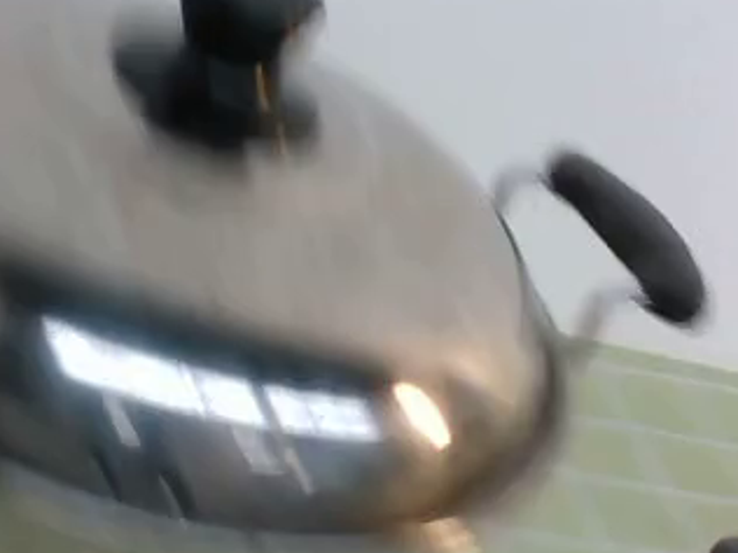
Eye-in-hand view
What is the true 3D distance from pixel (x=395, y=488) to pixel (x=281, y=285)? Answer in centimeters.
I'd say 5.0cm.

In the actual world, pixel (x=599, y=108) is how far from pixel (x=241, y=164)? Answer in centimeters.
approx 32.5cm

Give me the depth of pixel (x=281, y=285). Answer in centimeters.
30.5cm from the camera.

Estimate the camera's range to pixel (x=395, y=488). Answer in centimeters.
Approximately 29.8cm.

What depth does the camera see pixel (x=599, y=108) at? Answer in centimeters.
Estimated at 63.0cm.

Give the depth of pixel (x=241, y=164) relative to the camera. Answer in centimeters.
Approximately 33.6cm.

